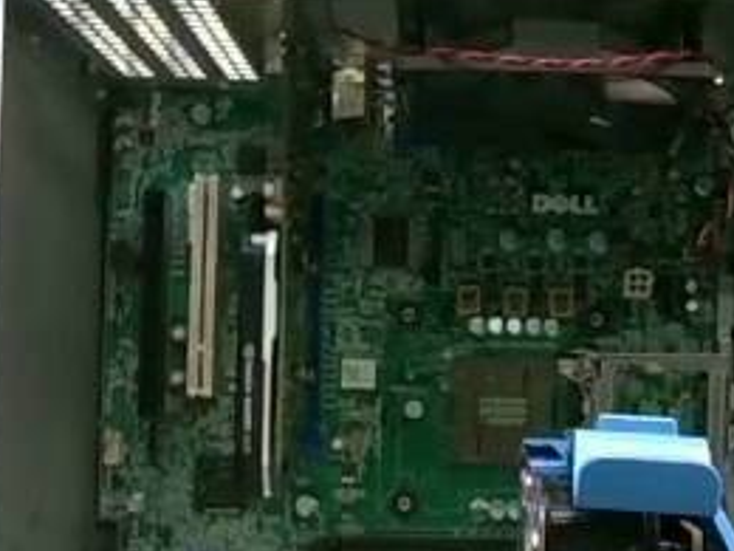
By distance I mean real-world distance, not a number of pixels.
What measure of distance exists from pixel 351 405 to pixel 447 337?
0.047 metres

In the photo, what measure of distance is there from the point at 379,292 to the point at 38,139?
0.136 metres

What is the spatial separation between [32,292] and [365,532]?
0.152 metres

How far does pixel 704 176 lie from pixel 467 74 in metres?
0.160

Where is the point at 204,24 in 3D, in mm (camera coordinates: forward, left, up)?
(397, 53, 83)

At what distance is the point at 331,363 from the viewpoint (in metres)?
0.451

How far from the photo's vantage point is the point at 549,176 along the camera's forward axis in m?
0.451

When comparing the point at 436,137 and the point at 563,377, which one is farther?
the point at 563,377

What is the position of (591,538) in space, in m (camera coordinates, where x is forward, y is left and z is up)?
(0.123, -0.025, -0.030)

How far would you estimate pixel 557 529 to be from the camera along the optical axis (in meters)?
0.123

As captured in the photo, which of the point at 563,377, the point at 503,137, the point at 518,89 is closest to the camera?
the point at 518,89

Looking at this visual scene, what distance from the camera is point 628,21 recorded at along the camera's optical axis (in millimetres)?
312

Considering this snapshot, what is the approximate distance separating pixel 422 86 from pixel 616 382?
16.4 centimetres

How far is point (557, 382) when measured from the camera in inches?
17.27

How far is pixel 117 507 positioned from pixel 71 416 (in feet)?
0.143

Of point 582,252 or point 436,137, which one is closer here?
point 436,137

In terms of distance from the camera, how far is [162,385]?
451 mm

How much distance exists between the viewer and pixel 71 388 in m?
0.433

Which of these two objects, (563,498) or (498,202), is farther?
(498,202)

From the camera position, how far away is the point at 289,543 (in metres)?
0.442

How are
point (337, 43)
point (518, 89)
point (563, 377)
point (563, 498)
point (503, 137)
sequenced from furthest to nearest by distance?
point (563, 377) > point (337, 43) > point (503, 137) > point (518, 89) > point (563, 498)

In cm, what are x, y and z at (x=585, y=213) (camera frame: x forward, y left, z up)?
(44.8, -8.9, 2.5)

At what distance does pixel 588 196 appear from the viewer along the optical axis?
449 millimetres
